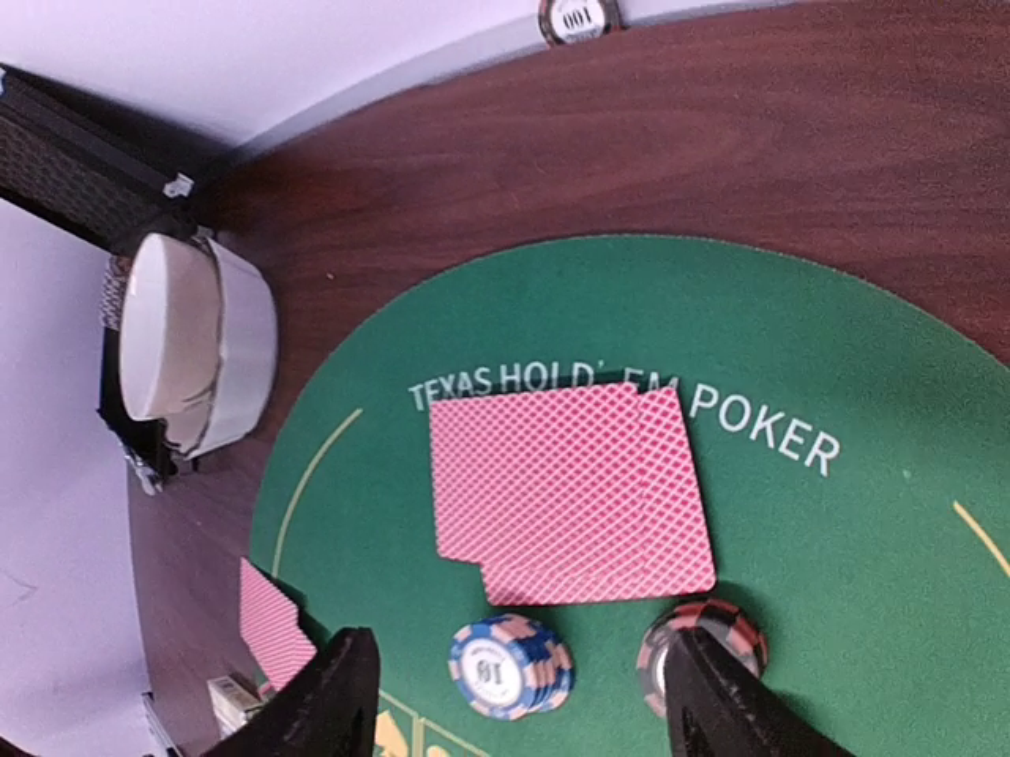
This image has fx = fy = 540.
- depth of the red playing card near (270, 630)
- 29.0 centimeters
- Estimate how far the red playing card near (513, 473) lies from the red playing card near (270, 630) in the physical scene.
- 22.4 centimeters
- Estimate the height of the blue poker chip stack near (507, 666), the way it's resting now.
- 2.0 centimeters
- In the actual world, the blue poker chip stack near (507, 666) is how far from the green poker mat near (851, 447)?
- 13.4 centimeters
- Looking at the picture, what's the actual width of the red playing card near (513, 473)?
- 5.5 centimeters
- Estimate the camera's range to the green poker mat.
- 12.7 centimeters
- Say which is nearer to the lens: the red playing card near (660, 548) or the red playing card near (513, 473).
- the red playing card near (660, 548)
